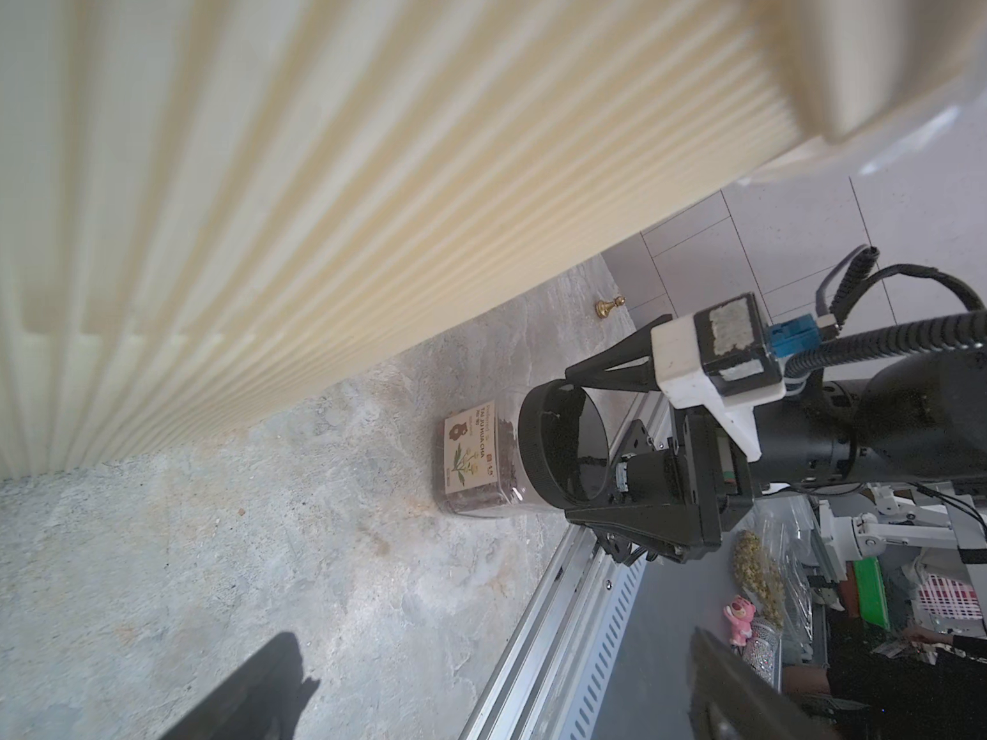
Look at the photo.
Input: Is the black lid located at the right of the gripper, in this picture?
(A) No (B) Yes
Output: (B) Yes
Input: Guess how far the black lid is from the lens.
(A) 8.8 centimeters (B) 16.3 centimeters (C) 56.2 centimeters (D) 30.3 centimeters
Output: (D) 30.3 centimeters
